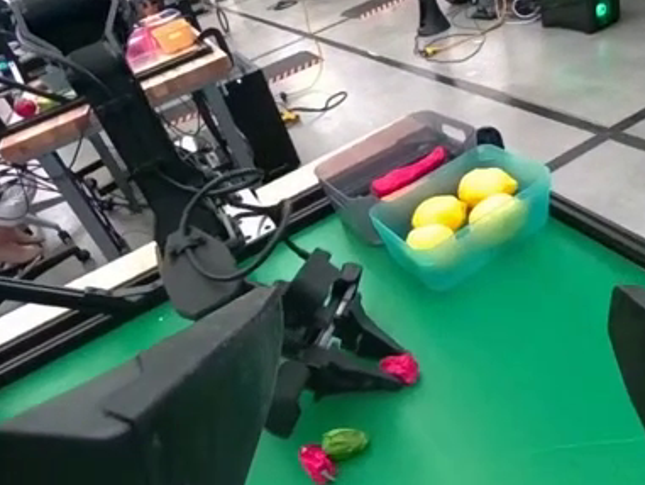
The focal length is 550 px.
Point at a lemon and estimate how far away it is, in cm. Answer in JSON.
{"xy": [485, 180], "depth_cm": 67.2}
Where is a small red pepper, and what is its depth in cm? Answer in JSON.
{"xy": [315, 460], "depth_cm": 45.5}
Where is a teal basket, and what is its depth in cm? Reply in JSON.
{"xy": [447, 263], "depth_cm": 59.2}
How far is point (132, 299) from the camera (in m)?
0.74
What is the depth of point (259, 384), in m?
0.09
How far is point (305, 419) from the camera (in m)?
0.52
